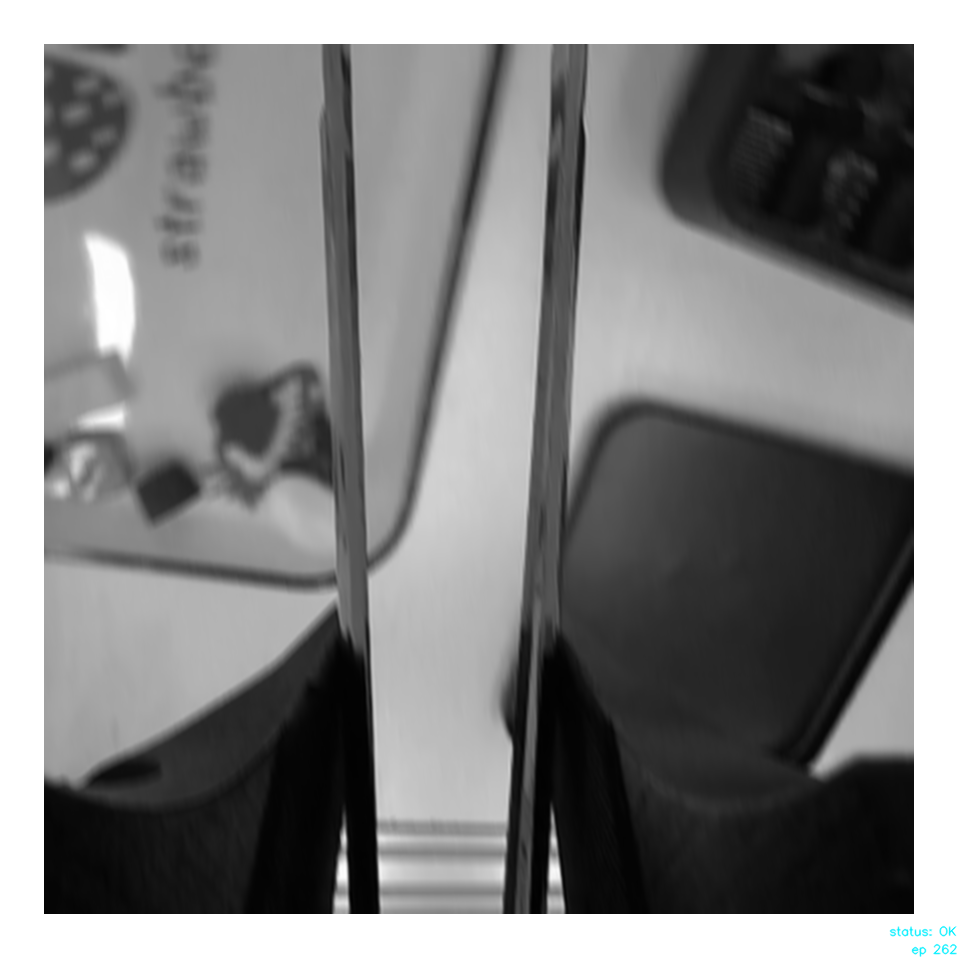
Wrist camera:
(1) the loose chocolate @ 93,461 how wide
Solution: Approximately 2.5 cm.
